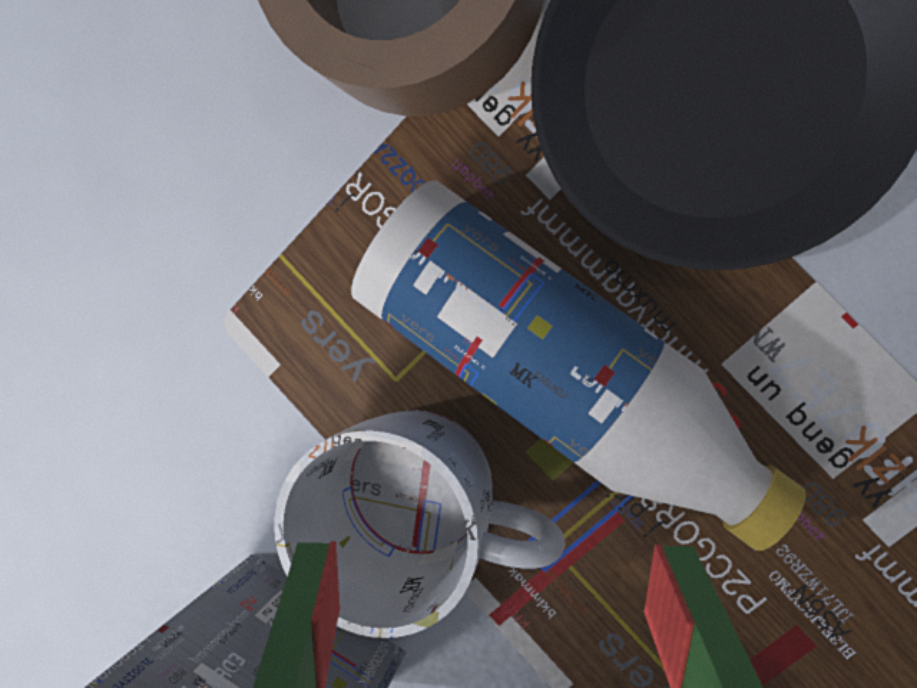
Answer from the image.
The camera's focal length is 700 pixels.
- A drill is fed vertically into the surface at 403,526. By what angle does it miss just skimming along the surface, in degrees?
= 90
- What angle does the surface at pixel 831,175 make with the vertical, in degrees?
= 62
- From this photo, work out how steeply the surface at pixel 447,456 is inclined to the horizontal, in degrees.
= 90
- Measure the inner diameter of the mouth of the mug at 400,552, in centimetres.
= 7.2
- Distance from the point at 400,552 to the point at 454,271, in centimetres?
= 14.4
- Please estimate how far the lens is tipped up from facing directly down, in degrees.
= 13
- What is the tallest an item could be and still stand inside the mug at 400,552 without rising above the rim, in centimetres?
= 6.4
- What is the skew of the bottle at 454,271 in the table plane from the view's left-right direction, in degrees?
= 35
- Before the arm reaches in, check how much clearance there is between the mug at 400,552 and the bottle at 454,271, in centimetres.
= 2.2
